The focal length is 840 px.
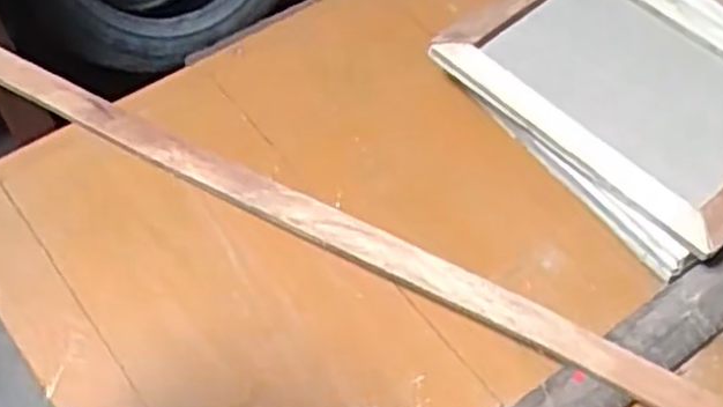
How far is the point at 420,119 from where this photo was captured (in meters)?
0.74

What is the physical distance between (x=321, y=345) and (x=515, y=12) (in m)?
0.35

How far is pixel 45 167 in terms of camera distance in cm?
73.1

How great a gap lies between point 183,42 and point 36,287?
3.401ft

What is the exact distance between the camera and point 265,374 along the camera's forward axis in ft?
2.02

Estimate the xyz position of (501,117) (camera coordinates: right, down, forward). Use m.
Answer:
(0.121, -0.074, 0.722)

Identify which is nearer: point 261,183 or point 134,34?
point 261,183

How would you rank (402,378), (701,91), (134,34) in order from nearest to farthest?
(402,378) < (701,91) < (134,34)

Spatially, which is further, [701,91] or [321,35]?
[321,35]

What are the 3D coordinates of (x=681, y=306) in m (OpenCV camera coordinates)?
(0.238, 0.077, 0.608)

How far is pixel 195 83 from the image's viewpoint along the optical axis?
30.80 inches

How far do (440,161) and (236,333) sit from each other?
0.785ft

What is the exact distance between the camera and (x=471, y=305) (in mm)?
615

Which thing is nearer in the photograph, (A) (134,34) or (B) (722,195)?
(B) (722,195)

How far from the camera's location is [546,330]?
1.936 ft

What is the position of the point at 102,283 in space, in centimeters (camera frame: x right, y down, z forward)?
(-19.6, 6.1, 65.6)

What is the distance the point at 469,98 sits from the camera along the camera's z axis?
2.420 feet

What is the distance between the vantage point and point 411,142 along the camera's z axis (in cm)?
74.6

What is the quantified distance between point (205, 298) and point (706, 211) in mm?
387

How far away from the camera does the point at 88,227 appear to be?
68.9cm

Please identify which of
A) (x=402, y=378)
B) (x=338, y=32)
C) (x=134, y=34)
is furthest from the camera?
(x=134, y=34)

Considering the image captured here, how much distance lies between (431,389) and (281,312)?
13.0cm

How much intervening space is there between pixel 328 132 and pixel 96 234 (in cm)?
21.1
